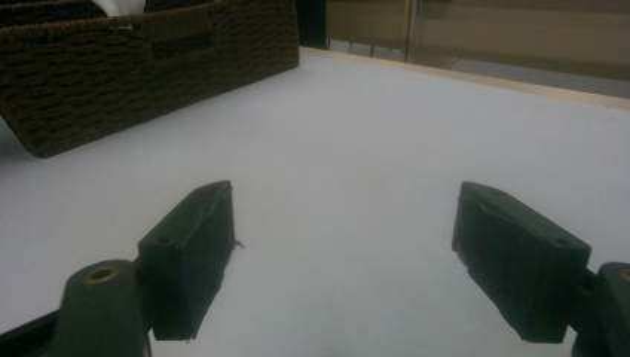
nearer the camera? the wicker basket at (x=147, y=60) or the smooth matte tabletop at (x=357, y=149)
The smooth matte tabletop

How far away does point (x=239, y=269) sit from the point where this was shot? I need it in metres. Round it.
~0.19 m

Is point (x=497, y=127) further back in the scene than point (x=186, y=269)?
Yep

0.08 m: is point (x=338, y=287) farther than that from the camera?
Yep

checking depth order, point (x=575, y=231) or point (x=140, y=21) nearer the camera?
Point (x=575, y=231)

Need depth of point (x=266, y=186) from the camera. I need it in metres. Round it.
~0.27 m

